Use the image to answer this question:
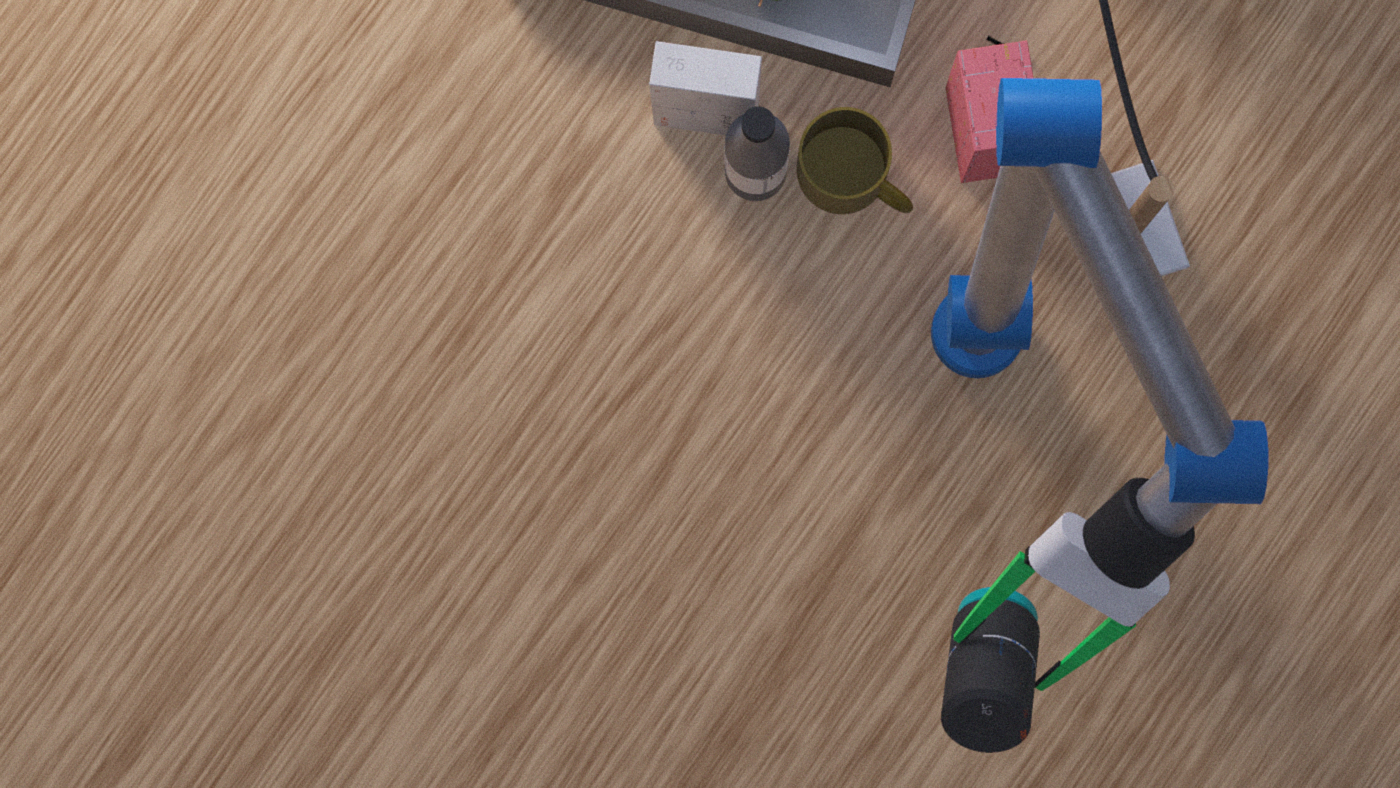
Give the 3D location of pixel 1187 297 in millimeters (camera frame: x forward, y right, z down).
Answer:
(2948, 468, -93)

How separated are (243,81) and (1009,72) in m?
0.74

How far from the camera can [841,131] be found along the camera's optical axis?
9.726 ft

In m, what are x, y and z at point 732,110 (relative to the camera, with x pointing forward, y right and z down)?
(2.846, 0.030, -0.263)

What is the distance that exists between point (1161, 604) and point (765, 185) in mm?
547

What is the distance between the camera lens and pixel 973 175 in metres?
2.93

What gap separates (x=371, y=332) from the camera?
2950 millimetres

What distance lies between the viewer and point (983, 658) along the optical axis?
260.2 cm

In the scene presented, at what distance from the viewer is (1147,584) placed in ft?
8.29

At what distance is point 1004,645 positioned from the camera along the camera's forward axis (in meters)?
2.62

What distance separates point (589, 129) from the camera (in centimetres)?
297.1

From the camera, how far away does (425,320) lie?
295.1 centimetres

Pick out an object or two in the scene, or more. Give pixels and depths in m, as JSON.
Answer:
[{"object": "jar", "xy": [992, 676], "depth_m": 2.585}, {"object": "bottle", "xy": [756, 154], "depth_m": 2.791}]

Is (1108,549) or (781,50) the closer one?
(1108,549)

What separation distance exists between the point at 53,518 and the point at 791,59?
32.85 inches

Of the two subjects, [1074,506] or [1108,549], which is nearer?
[1108,549]

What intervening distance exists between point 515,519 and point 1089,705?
57.2 cm
